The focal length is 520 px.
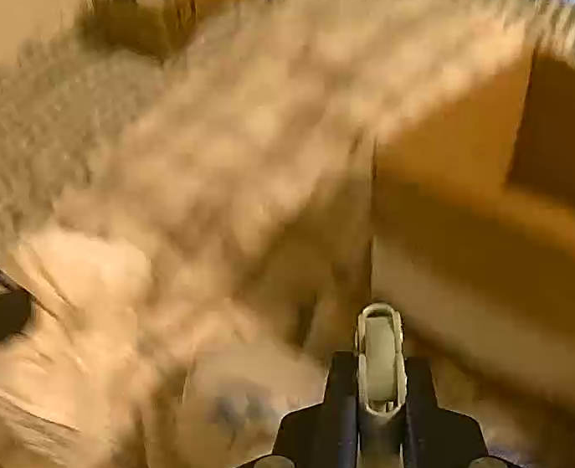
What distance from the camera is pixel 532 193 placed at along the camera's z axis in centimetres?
35.0

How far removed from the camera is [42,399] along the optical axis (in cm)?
13.6

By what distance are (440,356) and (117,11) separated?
0.57 meters

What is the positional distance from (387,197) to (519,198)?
185 mm

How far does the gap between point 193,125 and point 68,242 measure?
0.795ft

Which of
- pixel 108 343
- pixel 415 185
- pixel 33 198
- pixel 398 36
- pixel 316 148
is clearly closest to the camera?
pixel 108 343

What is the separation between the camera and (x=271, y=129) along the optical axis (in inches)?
15.07

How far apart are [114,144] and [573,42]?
452mm

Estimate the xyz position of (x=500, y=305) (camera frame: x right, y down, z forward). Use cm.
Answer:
(8.9, 3.0, 20.3)

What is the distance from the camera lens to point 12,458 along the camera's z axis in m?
0.20

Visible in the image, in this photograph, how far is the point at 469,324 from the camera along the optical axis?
22.3 cm

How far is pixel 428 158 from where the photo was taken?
0.25m

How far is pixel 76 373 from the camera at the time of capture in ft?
0.50

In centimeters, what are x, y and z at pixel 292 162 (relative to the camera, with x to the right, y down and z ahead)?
(0.3, -4.9, 35.4)

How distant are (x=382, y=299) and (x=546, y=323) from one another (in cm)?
9.0

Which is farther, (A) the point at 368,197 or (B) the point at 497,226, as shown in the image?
(A) the point at 368,197

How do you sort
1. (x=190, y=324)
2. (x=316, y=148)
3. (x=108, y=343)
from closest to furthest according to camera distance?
(x=108, y=343) < (x=190, y=324) < (x=316, y=148)

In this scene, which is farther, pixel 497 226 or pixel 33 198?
pixel 33 198

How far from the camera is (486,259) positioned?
199 millimetres

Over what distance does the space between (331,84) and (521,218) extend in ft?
0.81

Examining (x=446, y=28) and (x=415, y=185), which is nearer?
(x=415, y=185)

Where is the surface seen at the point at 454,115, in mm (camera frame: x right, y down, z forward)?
(84, -62, 251)

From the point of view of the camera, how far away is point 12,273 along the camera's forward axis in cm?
16.1
